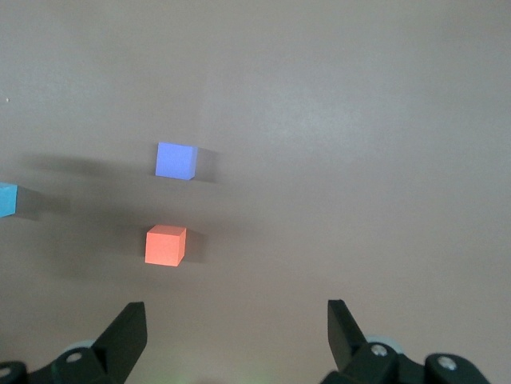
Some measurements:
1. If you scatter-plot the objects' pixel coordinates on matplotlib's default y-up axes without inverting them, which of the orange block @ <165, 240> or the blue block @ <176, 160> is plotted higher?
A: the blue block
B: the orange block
B
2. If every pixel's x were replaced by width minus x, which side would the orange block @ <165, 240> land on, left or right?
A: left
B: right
B
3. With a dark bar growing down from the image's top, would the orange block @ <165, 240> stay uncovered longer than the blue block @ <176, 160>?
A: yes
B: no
A
